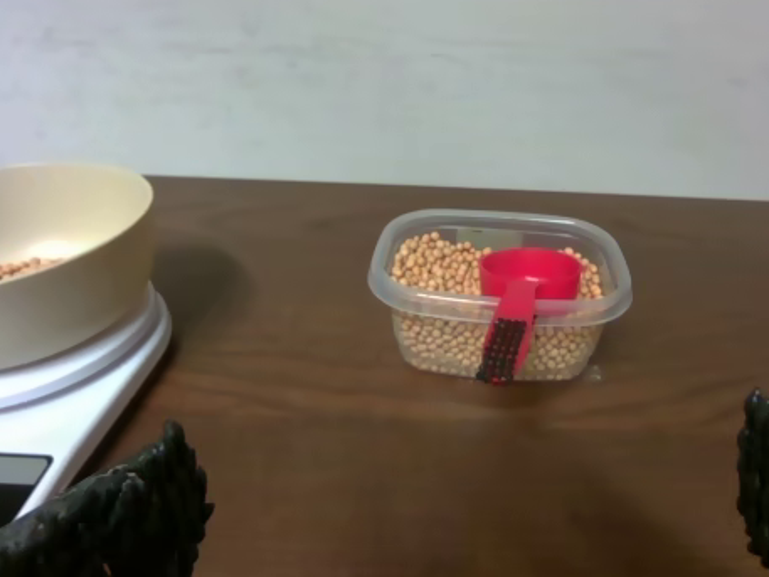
Advance the TCP 10 inches along its approach direction: would it remain short of the scale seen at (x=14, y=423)?
no
hey which is nearer the gripper tips, the red plastic scoop or the bowl seen at (x=47, y=212)?
the red plastic scoop
By how much, and which way, is the scale off to the side of the gripper? Roughly is fine.
left by 9 inches
